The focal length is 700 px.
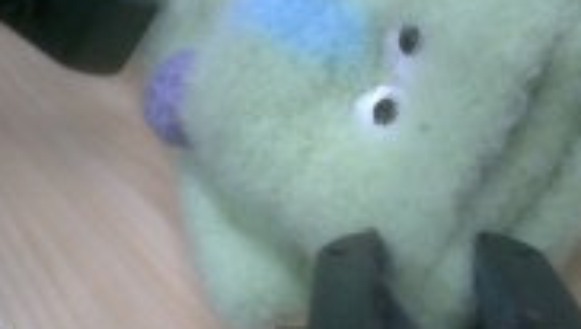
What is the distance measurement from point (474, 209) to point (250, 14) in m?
0.044

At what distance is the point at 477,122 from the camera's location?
3.47 inches

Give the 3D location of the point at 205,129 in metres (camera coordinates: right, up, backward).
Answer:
(-0.012, 0.005, -0.107)

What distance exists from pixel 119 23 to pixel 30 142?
0.184ft

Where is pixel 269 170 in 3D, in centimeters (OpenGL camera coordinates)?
(-0.3, -0.1, -9.9)

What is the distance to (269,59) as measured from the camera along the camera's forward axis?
102 mm

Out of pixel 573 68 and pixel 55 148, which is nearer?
pixel 573 68

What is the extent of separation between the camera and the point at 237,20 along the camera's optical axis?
10.9 cm

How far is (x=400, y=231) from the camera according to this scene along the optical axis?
90mm

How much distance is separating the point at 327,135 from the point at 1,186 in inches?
4.70

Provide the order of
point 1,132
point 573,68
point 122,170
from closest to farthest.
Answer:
point 573,68 → point 122,170 → point 1,132

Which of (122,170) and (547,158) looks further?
(122,170)

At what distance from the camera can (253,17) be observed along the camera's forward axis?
0.352 feet

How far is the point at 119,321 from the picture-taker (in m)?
0.154

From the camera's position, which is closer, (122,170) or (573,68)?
(573,68)

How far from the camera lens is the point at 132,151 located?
0.586 feet

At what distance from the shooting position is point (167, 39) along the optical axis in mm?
158

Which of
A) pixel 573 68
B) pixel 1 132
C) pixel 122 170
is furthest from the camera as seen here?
pixel 1 132

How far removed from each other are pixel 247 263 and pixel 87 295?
68 mm

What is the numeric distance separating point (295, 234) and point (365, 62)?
0.086ft

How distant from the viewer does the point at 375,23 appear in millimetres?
99

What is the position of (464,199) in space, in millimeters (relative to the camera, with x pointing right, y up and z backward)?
(23, -5, -90)

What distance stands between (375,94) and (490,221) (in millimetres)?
24
